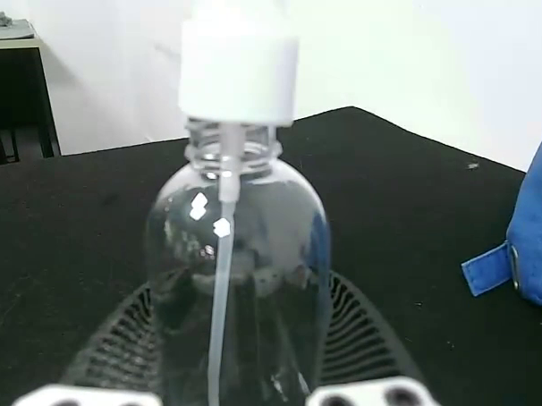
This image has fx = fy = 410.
What's the depth of point (333, 190) in this frame? Answer in meters. Round it. -> 0.28 meters
how far away is point (461, 248) from point (474, 199)
Answer in meters. Round it. -> 0.07 meters
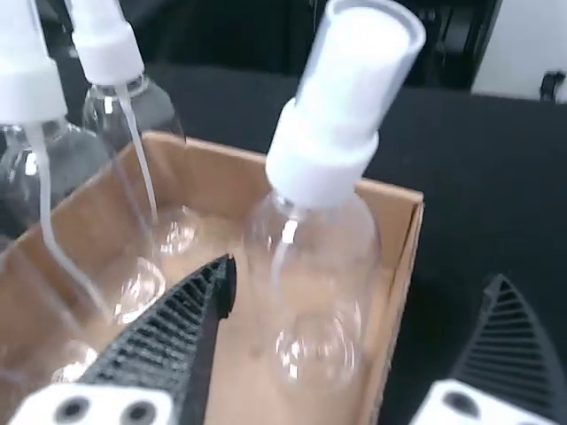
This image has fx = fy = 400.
What's the depth of point (244, 312) in this frame? Answer in meters. Round it. -> 0.20 meters
how far away is point (380, 318) from point (522, 150)
Answer in meters. Round it. -> 0.15 meters
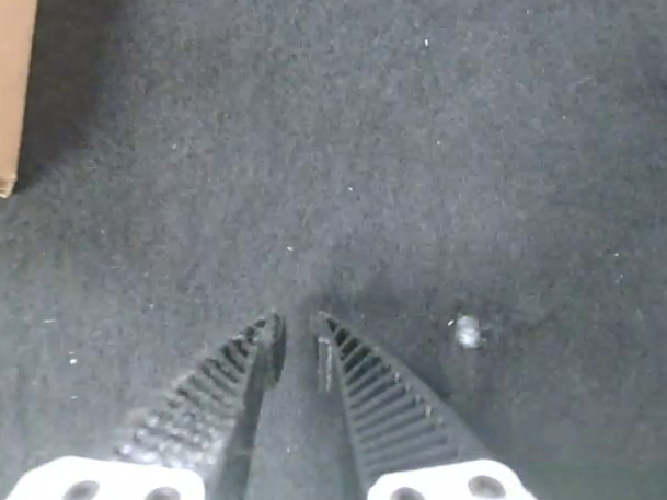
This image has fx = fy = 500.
What's the depth of the box at (6, 88) in this frame? Answer in meters. Round it. -> 0.14 meters
how far away is the box at (6, 88) from point (391, 27)
Answer in meters. Round it. -> 0.11 meters
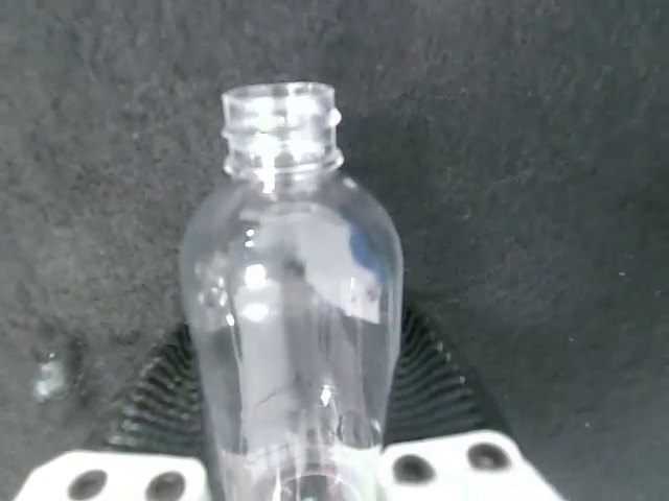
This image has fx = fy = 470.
What's the depth of point (418, 416) in this frame? Answer in meters. Round it. -> 0.09 meters
how far away is point (441, 304) from point (418, 416)
Answer in meters. Round it. -> 0.04 meters
